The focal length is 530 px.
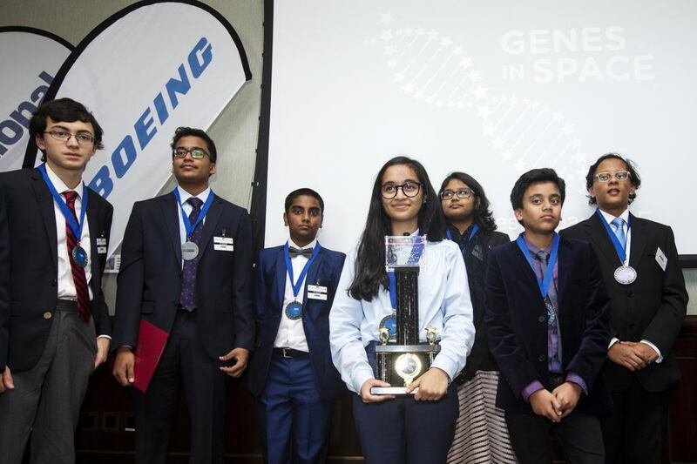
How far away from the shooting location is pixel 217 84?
336cm

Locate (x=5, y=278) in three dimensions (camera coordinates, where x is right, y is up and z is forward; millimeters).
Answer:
(-1227, -165, 1887)

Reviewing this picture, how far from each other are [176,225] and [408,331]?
1323mm

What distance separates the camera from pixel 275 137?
10.9ft

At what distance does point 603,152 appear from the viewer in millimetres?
3094

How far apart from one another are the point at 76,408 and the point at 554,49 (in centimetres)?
317

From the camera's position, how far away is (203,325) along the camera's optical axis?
230 cm

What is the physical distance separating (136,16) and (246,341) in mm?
2434

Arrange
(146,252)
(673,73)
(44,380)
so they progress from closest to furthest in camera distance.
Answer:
1. (44,380)
2. (146,252)
3. (673,73)

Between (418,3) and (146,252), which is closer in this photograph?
(146,252)

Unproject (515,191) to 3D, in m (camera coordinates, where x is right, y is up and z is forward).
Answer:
(0.67, 0.17, 2.13)

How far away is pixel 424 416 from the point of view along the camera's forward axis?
5.07 ft

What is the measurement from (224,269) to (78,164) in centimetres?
74

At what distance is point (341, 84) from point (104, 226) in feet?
5.60

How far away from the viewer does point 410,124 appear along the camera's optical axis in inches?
127

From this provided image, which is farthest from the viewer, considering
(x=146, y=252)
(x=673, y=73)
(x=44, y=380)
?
(x=673, y=73)

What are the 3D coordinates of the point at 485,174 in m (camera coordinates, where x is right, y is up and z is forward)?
(0.82, 0.34, 3.14)

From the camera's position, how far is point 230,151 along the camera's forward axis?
11.3 ft

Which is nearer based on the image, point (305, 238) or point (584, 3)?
point (305, 238)

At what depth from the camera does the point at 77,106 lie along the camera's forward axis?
2227 millimetres

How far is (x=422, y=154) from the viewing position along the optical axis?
10.5 feet

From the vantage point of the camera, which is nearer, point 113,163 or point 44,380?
point 44,380

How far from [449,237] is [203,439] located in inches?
55.1
